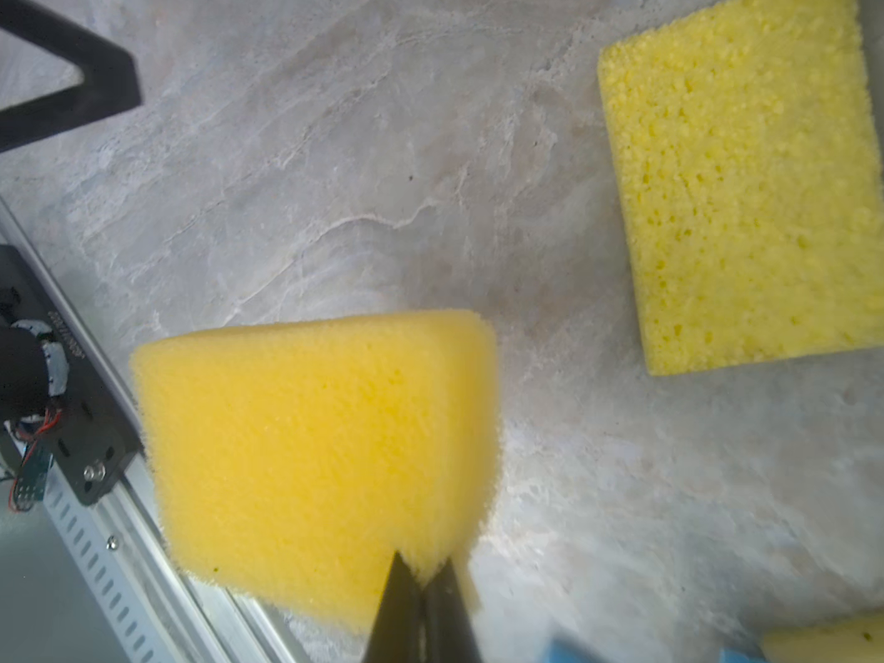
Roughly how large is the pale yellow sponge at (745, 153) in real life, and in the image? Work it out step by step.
True size: about 12.0 cm
Endpoints: (721, 3), (779, 357)
Apparent size = sqrt((779 - 721)^2 + (357 - 3)^2) = 359 px
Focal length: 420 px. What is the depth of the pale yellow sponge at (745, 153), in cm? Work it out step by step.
Depth = focal length * true size / apparent size = 420 * 12.0 / 359 = 14.0 cm
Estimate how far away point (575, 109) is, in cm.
18.3
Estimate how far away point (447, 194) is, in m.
0.20
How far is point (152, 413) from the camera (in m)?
0.12
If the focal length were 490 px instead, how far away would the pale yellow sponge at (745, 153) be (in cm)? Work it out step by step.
Depth = focal length * true size / apparent size = 490 * 12.0 / 359 = 16.4 cm
